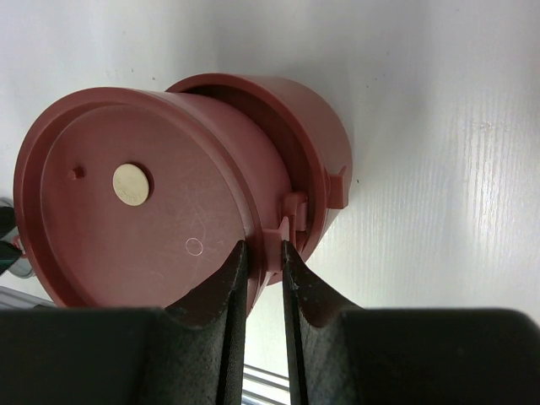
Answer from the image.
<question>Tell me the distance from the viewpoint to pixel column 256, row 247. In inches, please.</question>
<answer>5.5</answer>
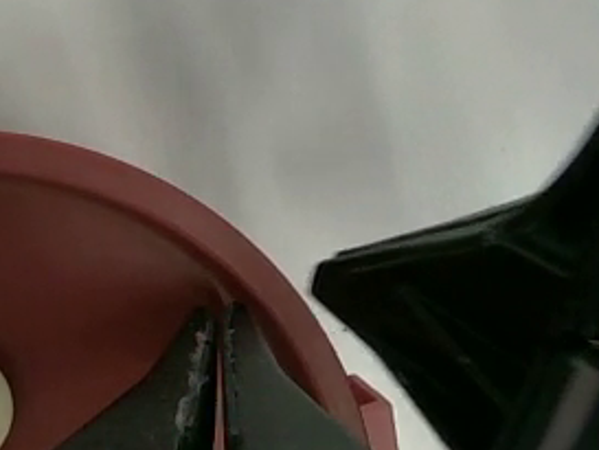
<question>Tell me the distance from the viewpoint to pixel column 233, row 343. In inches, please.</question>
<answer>4.7</answer>
